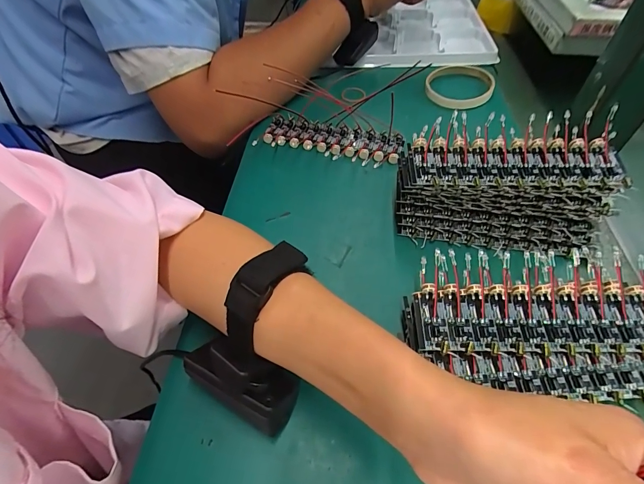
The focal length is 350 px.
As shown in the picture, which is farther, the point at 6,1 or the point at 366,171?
the point at 6,1

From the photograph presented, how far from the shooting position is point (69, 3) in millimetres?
444

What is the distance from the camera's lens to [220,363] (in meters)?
0.20

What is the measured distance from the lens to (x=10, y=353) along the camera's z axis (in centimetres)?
16.9

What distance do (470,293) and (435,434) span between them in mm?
134

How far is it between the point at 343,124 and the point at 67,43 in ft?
1.37

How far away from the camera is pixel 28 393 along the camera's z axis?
0.19 m

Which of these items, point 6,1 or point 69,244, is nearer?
point 69,244

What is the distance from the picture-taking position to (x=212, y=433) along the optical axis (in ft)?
0.72

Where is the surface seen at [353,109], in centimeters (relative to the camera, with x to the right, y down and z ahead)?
(3.4, -14.3, 38.1)

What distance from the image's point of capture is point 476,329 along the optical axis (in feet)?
0.75

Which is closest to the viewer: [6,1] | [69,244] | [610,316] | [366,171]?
[69,244]

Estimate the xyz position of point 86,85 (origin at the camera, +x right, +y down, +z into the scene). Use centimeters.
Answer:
(-35.6, -23.7, 52.9)

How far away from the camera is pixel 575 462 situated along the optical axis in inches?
4.13

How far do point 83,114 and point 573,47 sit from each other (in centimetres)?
68.7

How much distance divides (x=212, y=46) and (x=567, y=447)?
442mm

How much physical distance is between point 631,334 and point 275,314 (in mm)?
229

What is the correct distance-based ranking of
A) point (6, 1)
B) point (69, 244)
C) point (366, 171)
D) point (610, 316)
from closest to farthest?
point (69, 244)
point (610, 316)
point (366, 171)
point (6, 1)

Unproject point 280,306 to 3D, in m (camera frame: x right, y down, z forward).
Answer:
(-0.022, 0.034, 0.184)

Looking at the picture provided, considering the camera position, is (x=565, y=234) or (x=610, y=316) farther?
(x=565, y=234)

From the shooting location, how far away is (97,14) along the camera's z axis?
0.36 meters

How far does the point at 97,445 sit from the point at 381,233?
253mm

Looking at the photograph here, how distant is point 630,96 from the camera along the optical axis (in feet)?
0.89
